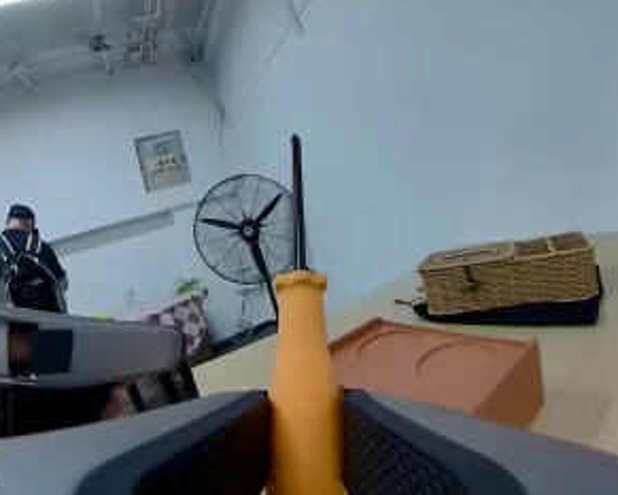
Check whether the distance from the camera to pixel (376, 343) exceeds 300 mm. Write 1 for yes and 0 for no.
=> 1
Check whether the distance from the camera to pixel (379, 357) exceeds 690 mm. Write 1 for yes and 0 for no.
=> 0
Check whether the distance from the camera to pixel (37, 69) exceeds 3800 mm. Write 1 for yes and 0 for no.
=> 0
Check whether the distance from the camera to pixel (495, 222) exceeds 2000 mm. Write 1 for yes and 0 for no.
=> 0
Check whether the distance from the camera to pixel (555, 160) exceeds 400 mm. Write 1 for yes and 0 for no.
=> 1
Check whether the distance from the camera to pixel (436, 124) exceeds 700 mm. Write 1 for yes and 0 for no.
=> 1
